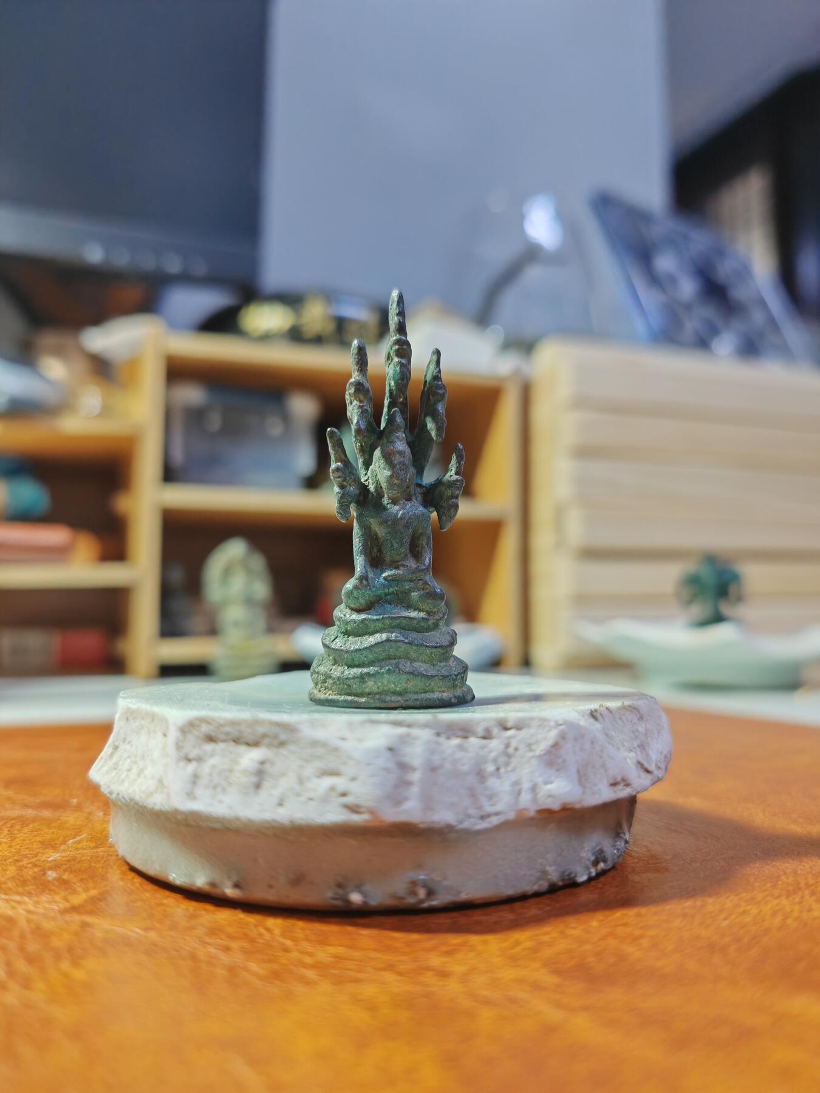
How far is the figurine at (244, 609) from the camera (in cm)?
33.2
